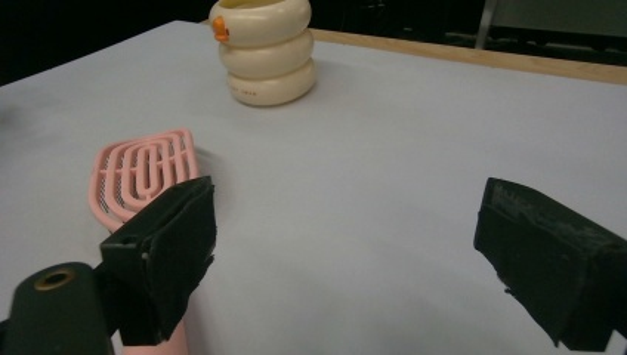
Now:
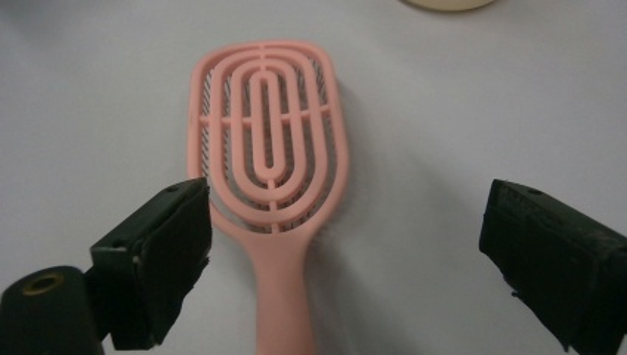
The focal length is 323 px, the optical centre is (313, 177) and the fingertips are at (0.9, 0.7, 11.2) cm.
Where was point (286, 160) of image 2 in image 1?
[158, 183]
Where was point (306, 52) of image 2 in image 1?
[177, 132]
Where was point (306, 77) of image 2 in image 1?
[174, 142]
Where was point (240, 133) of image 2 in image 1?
[127, 175]
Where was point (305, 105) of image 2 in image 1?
[172, 154]
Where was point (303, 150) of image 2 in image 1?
[170, 176]
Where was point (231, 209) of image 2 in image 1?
[118, 214]
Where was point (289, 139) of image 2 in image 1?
[161, 173]
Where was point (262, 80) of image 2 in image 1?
[146, 149]
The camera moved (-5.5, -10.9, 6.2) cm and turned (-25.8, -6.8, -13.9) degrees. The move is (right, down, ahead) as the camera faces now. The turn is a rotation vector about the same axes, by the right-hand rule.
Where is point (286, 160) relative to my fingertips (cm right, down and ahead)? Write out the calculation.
Match in image 1: (158, 183)
Lens distortion: small
Corrected for the turn = (158, 183) rotated by (25.8, 6.8, 13.9) degrees = (209, -5)
Disparity in y = -5 − 160 = -165 px
Pixels from centre = -5 − 177 = -182 px
Depth = (focal length × move down − pixels from centre × move ahead) / disparity = (323 × (-10.9) − (-182) × 6.2) / (-165) = (-3520.7 − (-1128.4)) / (-165) = -2392.3 / (-165) = 14.5 cm
Right of the camera = (x − centre x) × depth / focal length = (286 − 313) × 14.5 / 323 = -1.2 cm
Down from the camera = (y − centre y) × depth / focal length = (160 − 177) × 14.5 / 323 = -0.8 cm
Offset = (right, down, depth) − fingertips = (-1.2, -0.8, 14.5) − (0.9, 0.7, 11.2) = (-2.1, -1.5, 3.3) cm
Between the fingers? no
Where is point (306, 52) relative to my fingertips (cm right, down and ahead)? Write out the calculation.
Match in image 1: (177, 132)
Lens distortion: small
Corrected for the turn = (177, 132) rotated by (25.8, 6.8, 13.9) degrees = (234, -66)
Disparity in y = -66 − 52 = -118 px
Pixels from centre = -66 − 177 = -243 px
Depth = (focal length × move down − pixels from centre × move ahead) / disparity = (323 × (-10.9) − (-243) × 6.2) / (-118) = (-3520.7 − (-1506.6)) / (-118) = -2014.1 / (-118) = 17.1 cm
Right of the camera = (x − centre x) × depth / focal length = (306 − 313) × 17.1 / 323 = -0.4 cm
Down from the camera = (y − centre y) × depth / focal length = (52 − 177) × 17.1 / 323 = -6.6 cm
Offset = (right, down, depth) − fingertips = (-0.4, -6.6, 17.1) − (0.9, 0.7, 11.2) = (-1.3, -7.3, 5.9) cm
Between the fingers? no
